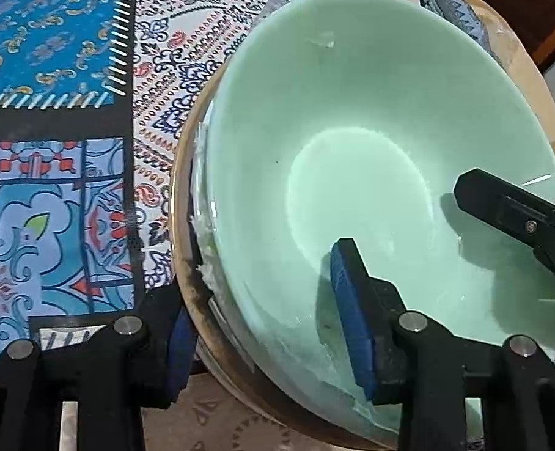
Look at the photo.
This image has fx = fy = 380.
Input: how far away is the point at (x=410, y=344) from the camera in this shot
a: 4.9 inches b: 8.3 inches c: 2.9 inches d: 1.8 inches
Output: c
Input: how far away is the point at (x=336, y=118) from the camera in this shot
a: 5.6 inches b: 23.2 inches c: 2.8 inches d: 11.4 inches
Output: a
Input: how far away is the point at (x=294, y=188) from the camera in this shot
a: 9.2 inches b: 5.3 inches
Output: b
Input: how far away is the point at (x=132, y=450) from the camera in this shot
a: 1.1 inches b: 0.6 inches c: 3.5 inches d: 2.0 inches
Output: d
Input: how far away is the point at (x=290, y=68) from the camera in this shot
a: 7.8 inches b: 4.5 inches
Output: b
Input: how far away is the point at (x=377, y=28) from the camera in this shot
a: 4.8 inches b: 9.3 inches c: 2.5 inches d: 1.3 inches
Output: a
